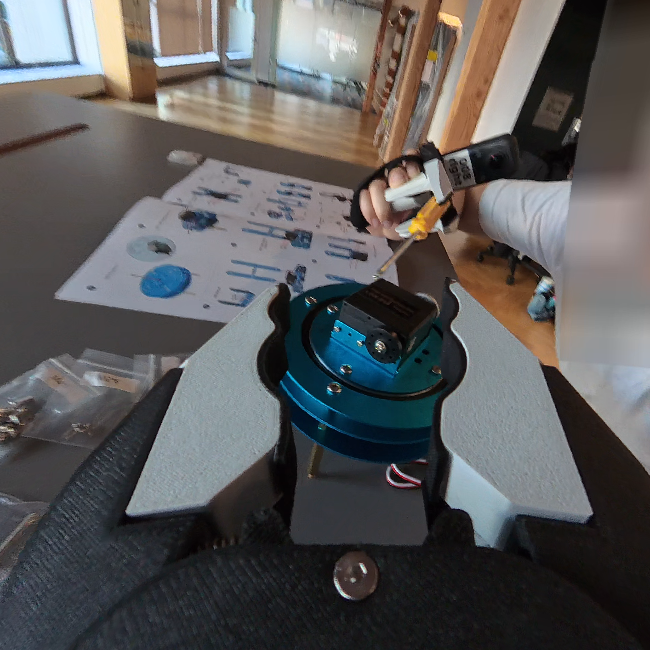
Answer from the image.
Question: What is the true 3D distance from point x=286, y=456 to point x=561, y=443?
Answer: 2.1 in

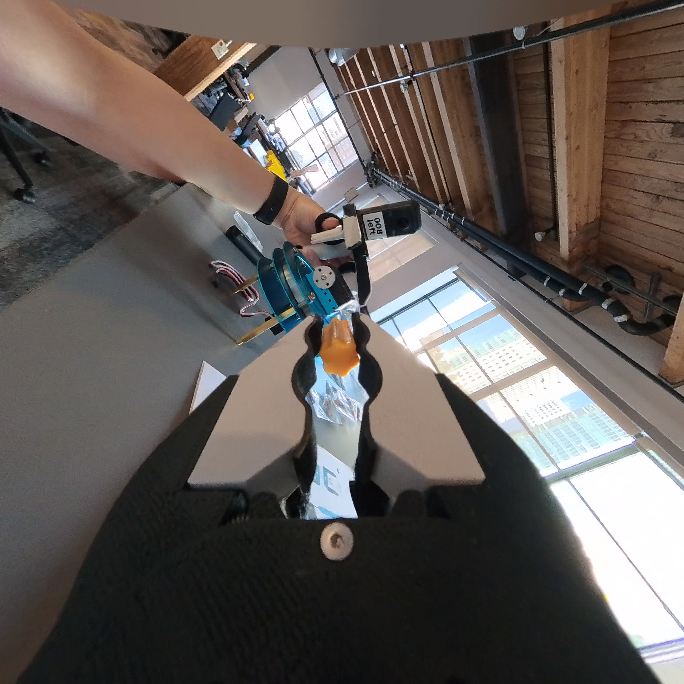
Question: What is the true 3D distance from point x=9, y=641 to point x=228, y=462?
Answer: 3.2 in

